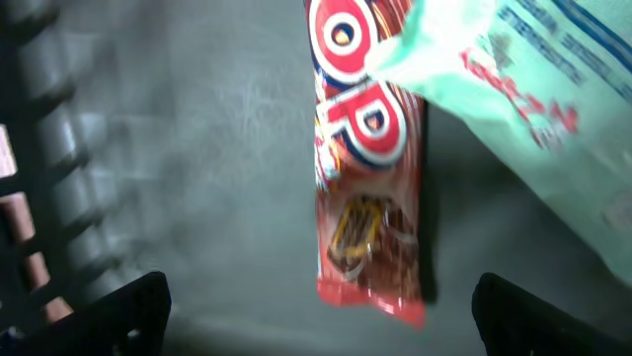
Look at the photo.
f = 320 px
Question: Someone meant to say 'the left one' of the red snack packet at pixel <370, 178> and the pale green packet at pixel <534, 89>, as the camera sees them, but said 'the right one' by mistake. Which did they intend, the red snack packet at pixel <370, 178> or the pale green packet at pixel <534, 89>?
a: the red snack packet
b: the pale green packet
Answer: a

Question: If motion from the red snack packet at pixel <370, 178>'s position to the pale green packet at pixel <534, 89>'s position continued one more equal step, would it end up to the left or right of the pale green packet at pixel <534, 89>?
a: left
b: right
Answer: b

